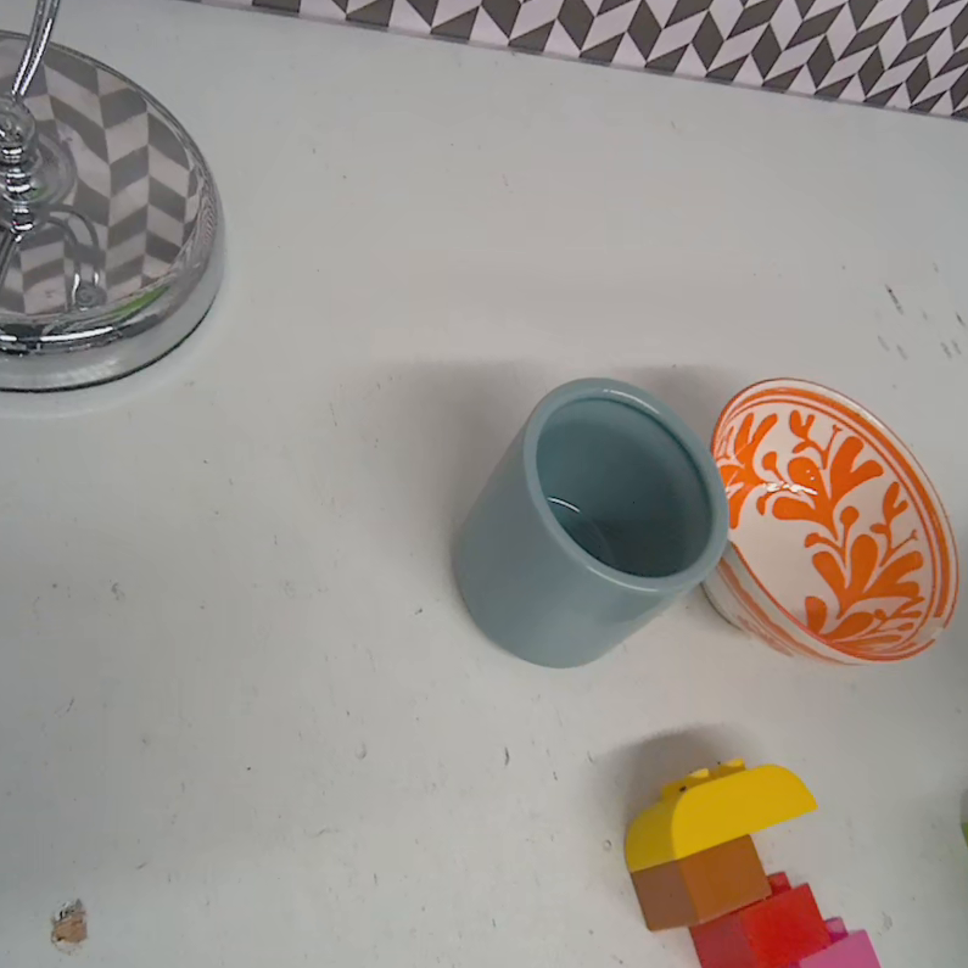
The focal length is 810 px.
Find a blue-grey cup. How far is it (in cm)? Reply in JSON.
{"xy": [593, 515], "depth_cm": 32.4}
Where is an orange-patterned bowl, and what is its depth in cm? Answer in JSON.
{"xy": [837, 576], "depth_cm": 35.9}
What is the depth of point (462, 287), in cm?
38.0
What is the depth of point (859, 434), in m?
0.352
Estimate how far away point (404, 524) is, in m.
0.318
